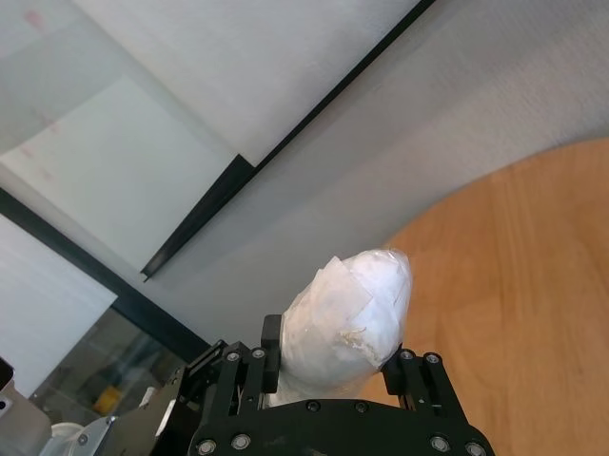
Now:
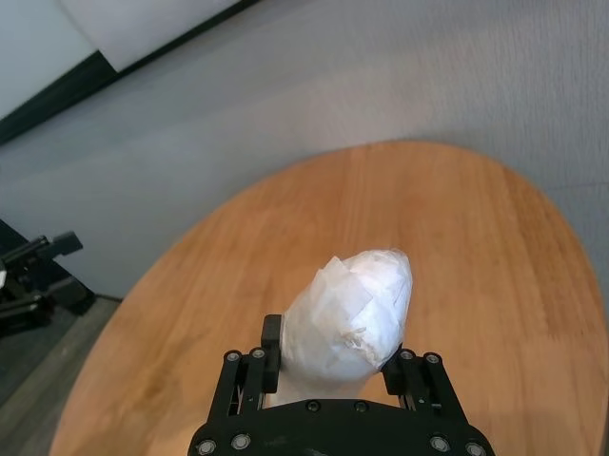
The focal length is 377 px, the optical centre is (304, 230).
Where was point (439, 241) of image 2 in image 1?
out of view
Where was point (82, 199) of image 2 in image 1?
[236, 288]
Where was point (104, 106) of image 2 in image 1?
[247, 200]
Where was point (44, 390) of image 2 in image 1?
out of view
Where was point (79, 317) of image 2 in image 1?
hidden
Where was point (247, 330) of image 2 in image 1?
hidden
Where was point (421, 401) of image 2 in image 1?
on the gripper
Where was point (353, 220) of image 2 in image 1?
[517, 243]
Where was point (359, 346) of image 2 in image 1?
moved
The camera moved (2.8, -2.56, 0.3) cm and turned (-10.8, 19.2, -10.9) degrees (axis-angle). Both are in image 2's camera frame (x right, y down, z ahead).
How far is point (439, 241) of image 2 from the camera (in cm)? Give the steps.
In image 1: out of view, so can't triangulate
Depth by eye ≈ 36.9 cm
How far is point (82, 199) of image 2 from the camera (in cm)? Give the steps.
In image 1: (236, 288)
Lens distortion: small
Without the rotation = (236, 288) rotated by (10.8, -19.2, 10.9) degrees = (89, 190)
Shift in y = 190 - 199 = -9 px, too small to triangulate
Depth by eye ≈ 126.2 cm
